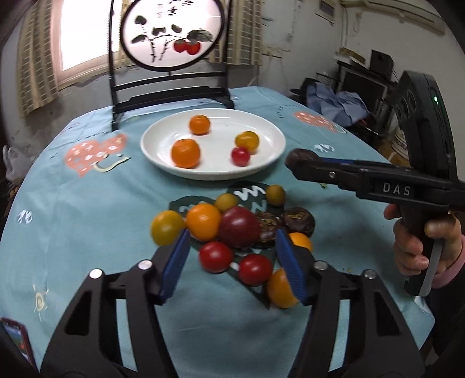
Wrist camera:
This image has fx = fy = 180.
Which is it in the photo: is the white plate @ (226, 122) up or down from the yellow fruit @ (167, 225)?
Answer:
up
quick depth q: does the yellow fruit @ (167, 225) need to go farther from the cam or closer to the cam to get to the white plate @ (226, 122)?
Answer:
farther
Would getting the white plate @ (226, 122) to the large dark red fruit @ (239, 226) involve moving it closer to the camera or farther from the camera?
Answer:
closer
In the image, is the white plate @ (226, 122) down or up with respect to the large dark red fruit @ (239, 226)?
Answer:
up
Looking at this image, is the large dark red fruit @ (239, 226) placed to the right or the left of the yellow fruit @ (167, 225)?
Answer:
right
Looking at this image, is the large dark red fruit @ (239, 226) narrow enough for a gripper whose fingers open to 3 inches? (Y/N)
Answer:
Y
